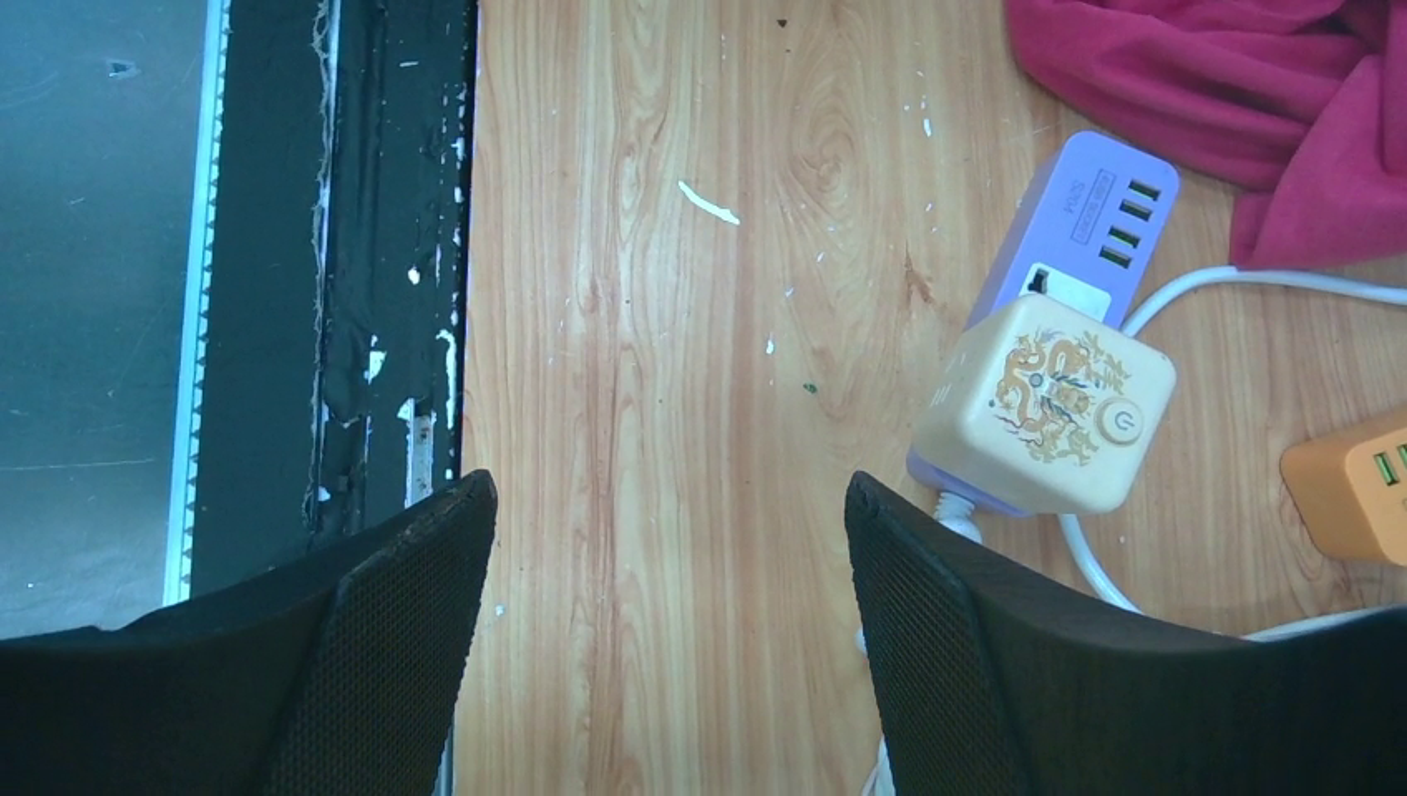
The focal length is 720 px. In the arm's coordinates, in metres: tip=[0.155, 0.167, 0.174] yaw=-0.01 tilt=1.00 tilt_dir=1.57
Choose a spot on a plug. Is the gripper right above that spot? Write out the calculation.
Plug: pixel (1346, 468)
Where the gripper would land: (684, 490)
Error right in the image ≈ 0.253 m
Error up in the image ≈ 0.010 m
Image right, in the arm's axes = (cos(yaw), sin(yaw)) = (cos(-0.01), sin(-0.01)) = (1.000, -0.010)
Image up, in the arm's axes = (-sin(yaw), cos(yaw)) = (0.010, 1.000)
Move = error right × image right + error up × image up = 0.253 × (1.000, -0.010) + 0.010 × (0.010, 1.000) = (0.253, 0.007) m
Target = tip + move = (0.155, 0.167) + (0.253, 0.007) = (0.408, 0.174) m
Length of the move = √(0.253² + 0.007²) = 0.253 m
Lined up (within 0.02 m)? 0.253 ≥ 0.02, so no
